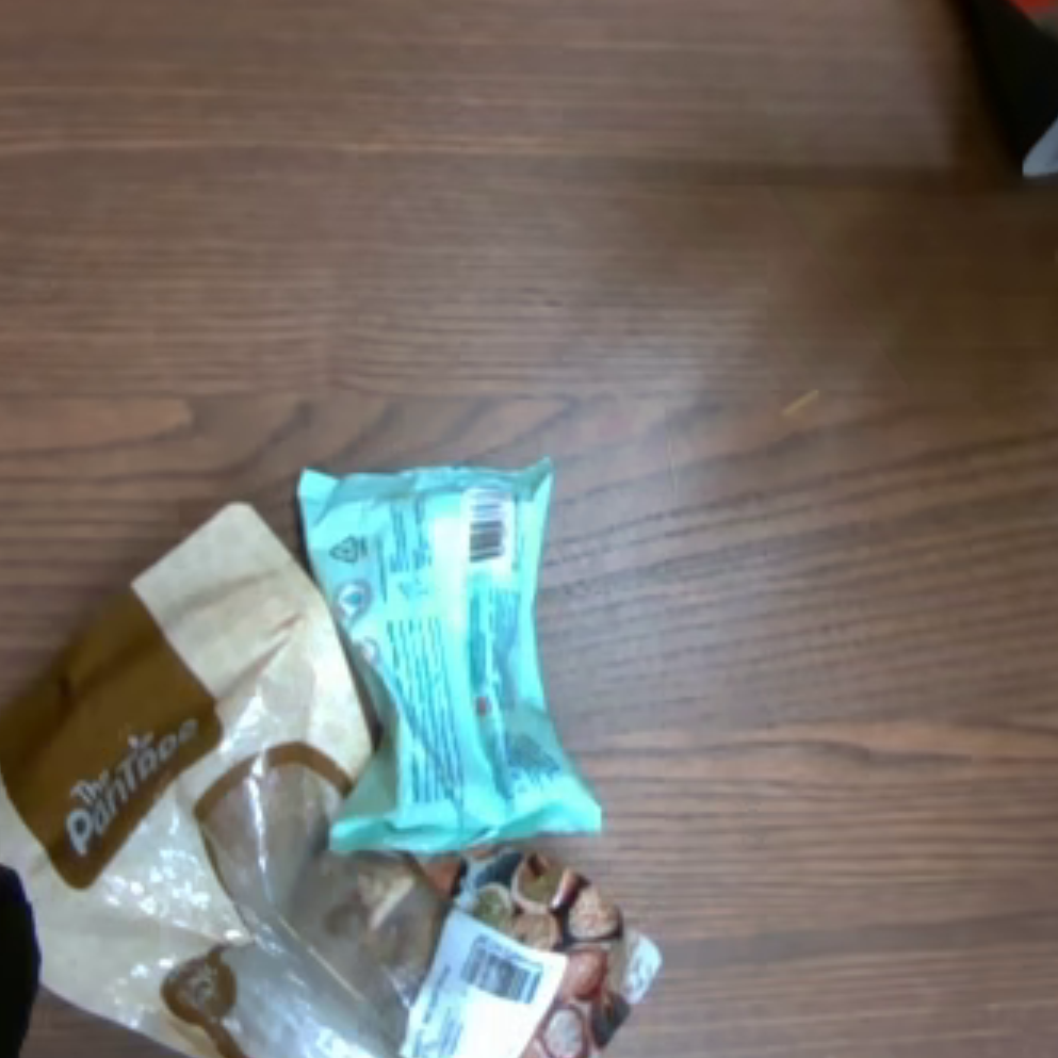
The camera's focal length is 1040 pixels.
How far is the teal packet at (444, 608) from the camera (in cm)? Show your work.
Real size ≈ 12.2 cm
Opposite edges: (431, 472), (468, 847)
Apparent size = √((468 - 431)² + (847 - 472)²) = 377 px
Distance = focal length · real size / apparent size = 1040 · 12.2 / 377 = 33.7 cm
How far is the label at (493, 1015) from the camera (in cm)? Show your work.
Real size ≈ 3.6 cm
Opposite edges: (422, 985), (533, 1033)
Apparent size = √((533 - 422)² + (1033 - 985)²) = 121 px
Distance = focal length · real size / apparent size = 1040 · 3.6 / 121 = 30.9 cm
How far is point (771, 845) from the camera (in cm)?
37.1
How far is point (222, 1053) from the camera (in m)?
0.322
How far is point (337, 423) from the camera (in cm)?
35.9
